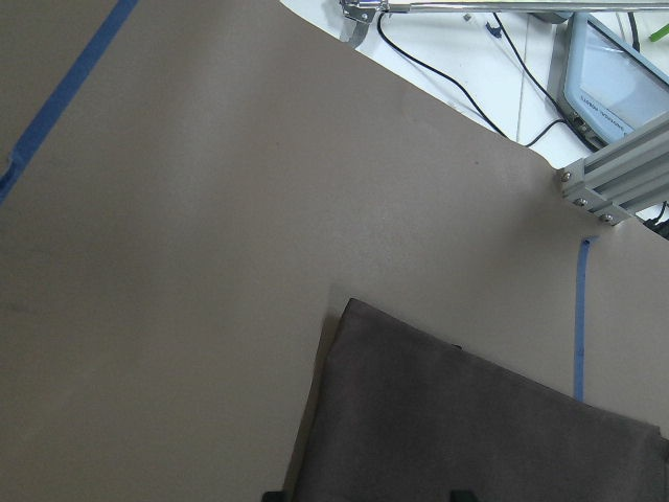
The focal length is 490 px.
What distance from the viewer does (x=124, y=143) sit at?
0.915 feet

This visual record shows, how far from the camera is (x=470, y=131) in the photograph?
1.357ft

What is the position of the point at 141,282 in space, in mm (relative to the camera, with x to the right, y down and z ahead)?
(-103, 15, 259)

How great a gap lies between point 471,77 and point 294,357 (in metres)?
0.47

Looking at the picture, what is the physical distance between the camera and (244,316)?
27.7 centimetres

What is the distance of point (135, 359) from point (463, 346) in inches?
8.32

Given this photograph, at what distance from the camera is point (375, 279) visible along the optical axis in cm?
32.4

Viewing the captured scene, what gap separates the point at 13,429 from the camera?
215 mm

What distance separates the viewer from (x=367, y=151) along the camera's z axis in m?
0.36

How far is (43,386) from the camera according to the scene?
22.5cm

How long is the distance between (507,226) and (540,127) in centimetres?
30.9

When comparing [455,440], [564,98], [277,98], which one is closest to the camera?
[455,440]

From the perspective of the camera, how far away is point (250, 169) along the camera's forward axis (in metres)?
0.31

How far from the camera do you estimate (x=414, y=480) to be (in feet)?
0.95

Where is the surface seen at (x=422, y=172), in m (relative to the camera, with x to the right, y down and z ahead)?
(0.068, -0.063, 0.374)

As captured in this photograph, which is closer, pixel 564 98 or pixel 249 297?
pixel 249 297

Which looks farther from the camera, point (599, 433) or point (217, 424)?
point (599, 433)

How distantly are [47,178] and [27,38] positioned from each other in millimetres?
88

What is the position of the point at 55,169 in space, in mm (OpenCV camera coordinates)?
(-148, -45, 258)

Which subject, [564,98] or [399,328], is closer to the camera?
[399,328]

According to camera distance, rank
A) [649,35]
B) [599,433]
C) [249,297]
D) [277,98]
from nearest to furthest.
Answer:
[249,297] → [277,98] → [599,433] → [649,35]

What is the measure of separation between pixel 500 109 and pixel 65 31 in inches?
19.42

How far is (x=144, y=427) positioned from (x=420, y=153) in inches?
10.59
